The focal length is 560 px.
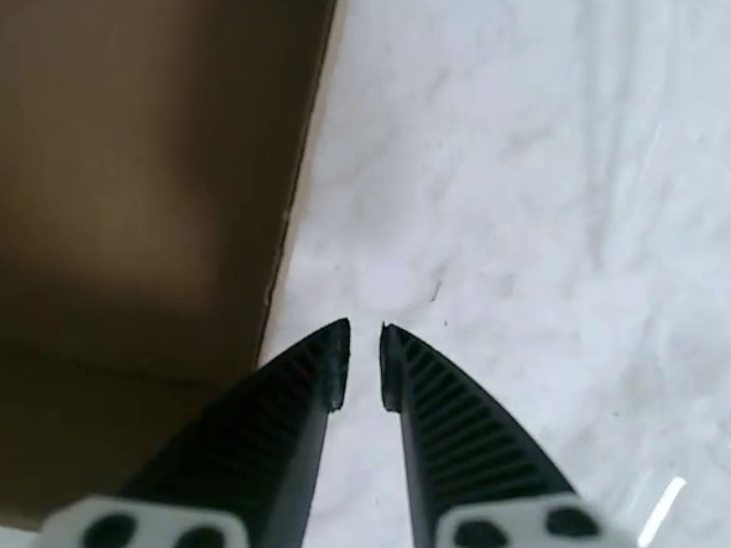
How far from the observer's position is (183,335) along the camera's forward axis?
6.47 inches

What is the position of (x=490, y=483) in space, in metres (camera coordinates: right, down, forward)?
(0.019, 0.033, 0.088)

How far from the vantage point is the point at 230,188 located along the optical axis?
0.494ft

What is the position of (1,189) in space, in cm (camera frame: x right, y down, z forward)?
(-9.7, -2.3, 15.2)

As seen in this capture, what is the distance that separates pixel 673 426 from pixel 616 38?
0.368 ft

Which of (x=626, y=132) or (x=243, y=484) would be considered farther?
(x=626, y=132)

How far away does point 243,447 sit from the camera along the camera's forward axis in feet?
0.314

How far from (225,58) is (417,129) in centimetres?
5.1

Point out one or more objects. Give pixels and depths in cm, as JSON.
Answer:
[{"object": "box wall", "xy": [142, 171], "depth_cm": 15.0}]

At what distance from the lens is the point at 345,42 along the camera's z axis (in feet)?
0.453

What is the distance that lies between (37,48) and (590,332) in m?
0.164

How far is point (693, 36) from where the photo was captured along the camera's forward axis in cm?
13.1

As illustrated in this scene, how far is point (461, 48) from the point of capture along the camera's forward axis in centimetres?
13.7

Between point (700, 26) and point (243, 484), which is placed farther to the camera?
point (700, 26)

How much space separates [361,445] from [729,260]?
0.115 m

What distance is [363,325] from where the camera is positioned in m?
0.160

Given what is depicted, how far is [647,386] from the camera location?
0.164 metres
